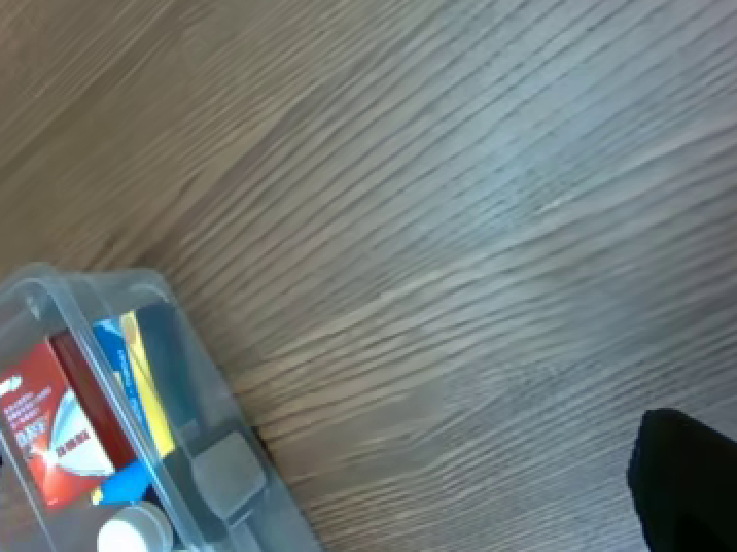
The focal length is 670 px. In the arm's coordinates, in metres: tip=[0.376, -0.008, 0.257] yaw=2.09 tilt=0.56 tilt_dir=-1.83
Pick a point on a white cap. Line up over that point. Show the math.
White cap: pixel (134, 540)
Where the gripper would land: (520, 248)
Error right in the image: about -0.154 m
Error up in the image: about -0.131 m
Image right, in the arm's axes = (cos(yaw), sin(yaw)) = (cos(2.09), sin(2.09)) = (-0.496, 0.868)
Image up, in the arm's axes = (-sin(yaw), cos(yaw)) = (-0.868, -0.496)
Move = error right * image right + error up * image up = -0.154 * (-0.496, 0.868) + (-0.131) * (-0.868, -0.496) = (0.190, -0.069) m
Goal = tip + move = (0.376, -0.008) + (0.190, -0.069) = (0.566, -0.077) m
Length of the move = sqrt(0.190^2 + (-0.069)^2) = 0.202 m
Lined up before moving (within 0.02 m)? 0.202 >= 0.02, so no
